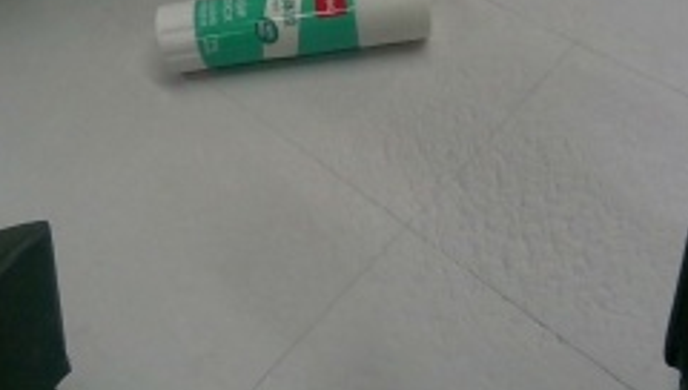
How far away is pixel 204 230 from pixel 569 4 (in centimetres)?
15.3

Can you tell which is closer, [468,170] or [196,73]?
[468,170]

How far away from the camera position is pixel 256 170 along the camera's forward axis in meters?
0.212

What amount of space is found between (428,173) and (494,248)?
0.032 metres

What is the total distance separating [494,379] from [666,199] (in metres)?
0.076

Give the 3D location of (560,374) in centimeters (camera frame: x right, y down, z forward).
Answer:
(5.7, 4.8, 16.8)

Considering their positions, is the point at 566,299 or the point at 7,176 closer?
the point at 566,299

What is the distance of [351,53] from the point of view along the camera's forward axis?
0.761 ft

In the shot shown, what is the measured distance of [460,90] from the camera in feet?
0.715

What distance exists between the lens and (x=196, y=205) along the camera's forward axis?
208 mm

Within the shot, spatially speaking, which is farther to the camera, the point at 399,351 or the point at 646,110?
the point at 646,110

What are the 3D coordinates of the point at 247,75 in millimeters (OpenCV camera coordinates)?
(-36, -45, 233)

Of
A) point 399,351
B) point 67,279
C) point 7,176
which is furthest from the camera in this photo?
point 7,176

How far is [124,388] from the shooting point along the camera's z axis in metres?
0.180

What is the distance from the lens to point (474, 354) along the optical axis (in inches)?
6.82

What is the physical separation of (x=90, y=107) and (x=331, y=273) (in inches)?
4.71

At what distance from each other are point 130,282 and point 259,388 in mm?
56

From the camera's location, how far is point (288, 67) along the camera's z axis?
0.232 meters

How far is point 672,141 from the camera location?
0.198 meters

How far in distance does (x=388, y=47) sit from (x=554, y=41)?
5.8 cm

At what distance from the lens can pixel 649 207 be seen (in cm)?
18.8

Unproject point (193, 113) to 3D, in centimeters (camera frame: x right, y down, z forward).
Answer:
(-5.6, -3.0, 22.8)

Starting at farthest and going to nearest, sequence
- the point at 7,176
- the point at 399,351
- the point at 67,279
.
the point at 7,176 → the point at 67,279 → the point at 399,351
